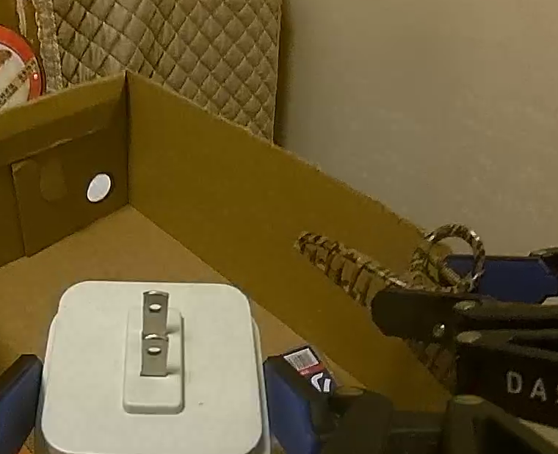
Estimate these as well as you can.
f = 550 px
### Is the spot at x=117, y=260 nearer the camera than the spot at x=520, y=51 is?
yep

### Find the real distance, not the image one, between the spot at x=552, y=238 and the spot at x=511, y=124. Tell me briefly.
16.8 cm or so.

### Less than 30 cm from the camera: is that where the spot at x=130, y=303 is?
yep

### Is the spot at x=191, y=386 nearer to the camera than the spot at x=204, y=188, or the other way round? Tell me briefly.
Going with the spot at x=191, y=386.

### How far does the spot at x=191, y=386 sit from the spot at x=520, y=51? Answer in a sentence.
It's about 69.6 cm.

